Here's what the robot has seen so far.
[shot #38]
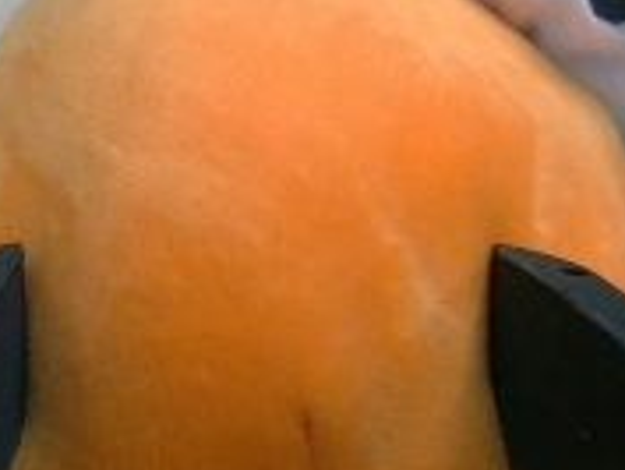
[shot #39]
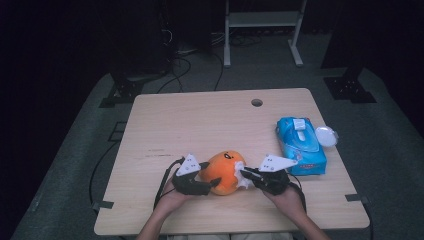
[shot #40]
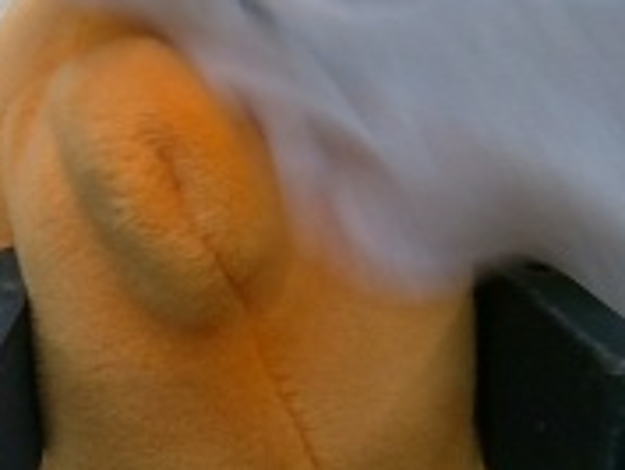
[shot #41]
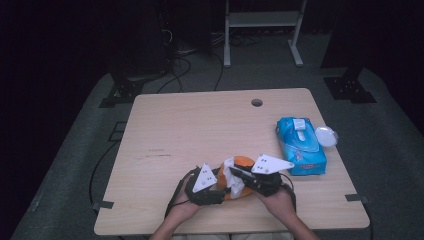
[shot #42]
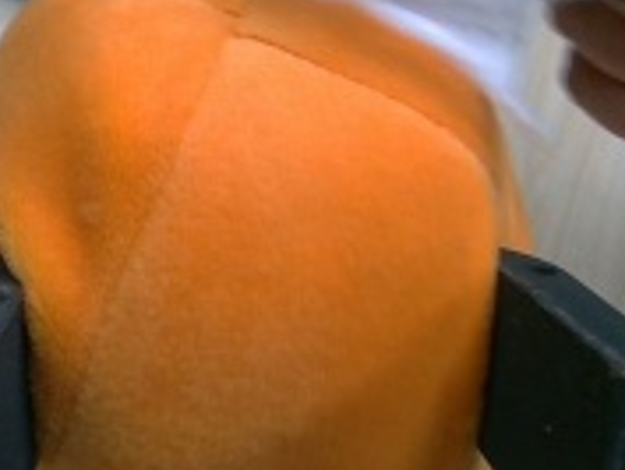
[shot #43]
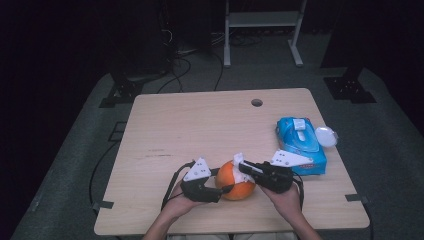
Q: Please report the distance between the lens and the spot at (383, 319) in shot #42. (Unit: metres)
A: Around 0.085 m.
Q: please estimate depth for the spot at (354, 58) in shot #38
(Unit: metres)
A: Around 0.097 m.
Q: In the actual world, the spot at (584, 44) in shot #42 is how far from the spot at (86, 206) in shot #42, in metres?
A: Around 0.142 m.
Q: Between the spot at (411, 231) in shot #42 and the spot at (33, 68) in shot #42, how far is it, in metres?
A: Around 0.047 m.
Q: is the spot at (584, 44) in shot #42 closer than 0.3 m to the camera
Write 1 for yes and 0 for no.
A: 1
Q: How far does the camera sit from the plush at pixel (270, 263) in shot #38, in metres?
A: Around 0.087 m.
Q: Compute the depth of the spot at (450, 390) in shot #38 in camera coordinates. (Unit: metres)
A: Around 0.094 m.
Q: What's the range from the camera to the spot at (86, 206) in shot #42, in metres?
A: Around 0.079 m.
